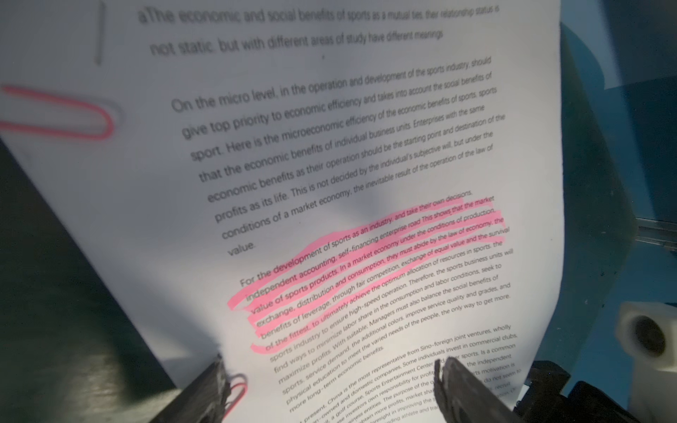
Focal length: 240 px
where's the red paperclip at [64, 102] from the tool tip, lateral vertical and depth
[cm] Count right and down and forward as positive.
(-6.4, -8.8, 0.1)
Compute the displacement from the fingertips to the paper at [311, 216] in the end-effector frame. [cm] Use signs: + is right and down and forward.
(-0.9, -4.9, 2.6)
